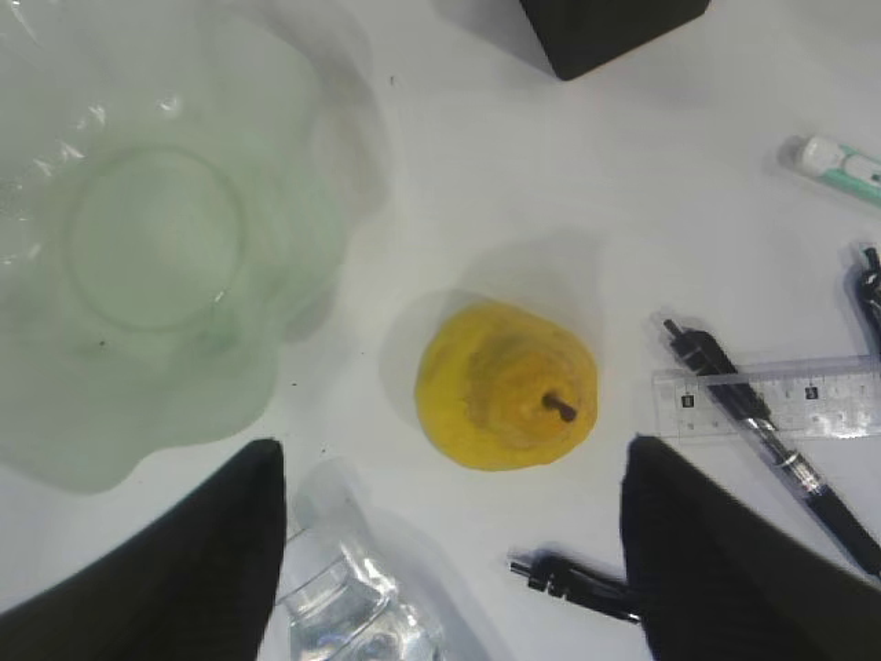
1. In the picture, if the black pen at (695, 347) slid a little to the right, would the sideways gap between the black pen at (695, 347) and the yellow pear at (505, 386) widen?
yes
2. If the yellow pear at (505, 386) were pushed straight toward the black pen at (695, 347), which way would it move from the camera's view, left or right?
right
